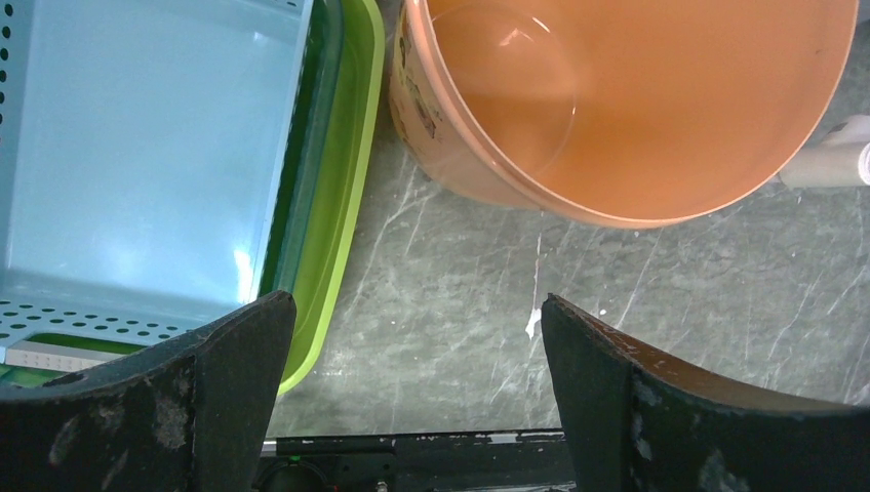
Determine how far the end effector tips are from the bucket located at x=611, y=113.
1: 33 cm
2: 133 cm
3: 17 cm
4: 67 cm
1: 33 cm

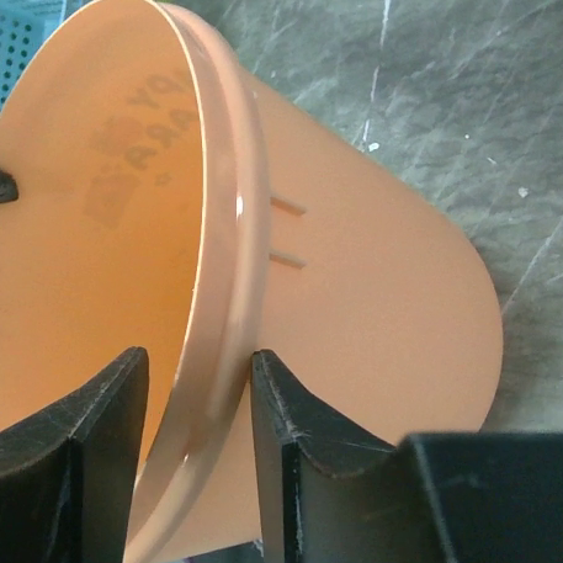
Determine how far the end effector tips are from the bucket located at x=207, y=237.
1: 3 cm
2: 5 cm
1: 3 cm

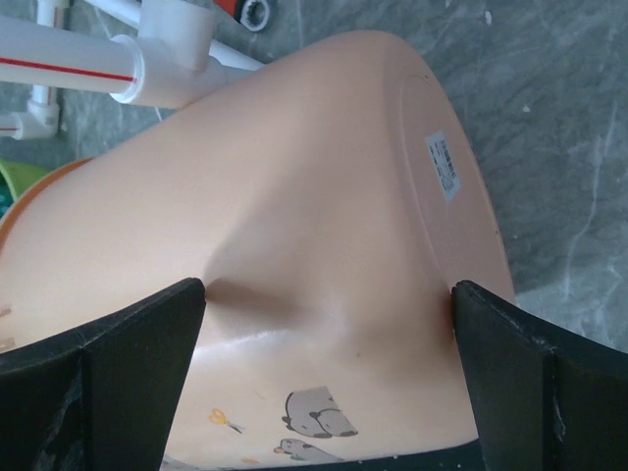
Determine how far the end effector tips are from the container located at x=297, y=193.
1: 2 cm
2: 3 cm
2: 3 cm

